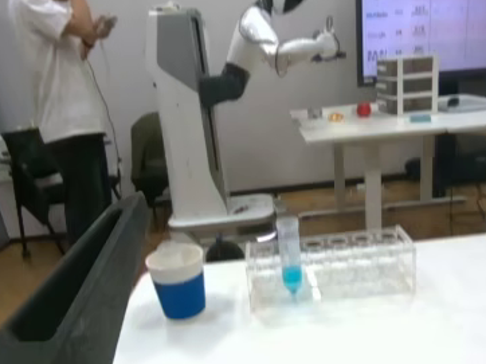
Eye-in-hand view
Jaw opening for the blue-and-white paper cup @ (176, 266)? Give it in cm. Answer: To grasp the blue-and-white paper cup @ (176, 266), the gripper must open about 6.4 cm.
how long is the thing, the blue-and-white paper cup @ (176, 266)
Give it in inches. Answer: The longest visible dimension of the blue-and-white paper cup @ (176, 266) is 4.2 in.
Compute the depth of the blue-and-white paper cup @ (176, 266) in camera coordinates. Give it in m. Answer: The distance from the camera to the blue-and-white paper cup @ (176, 266) is 0.560 m.
